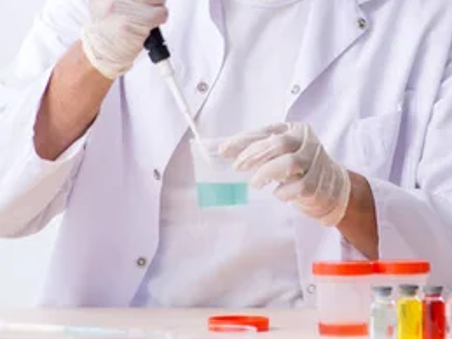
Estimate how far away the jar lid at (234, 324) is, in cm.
232.0
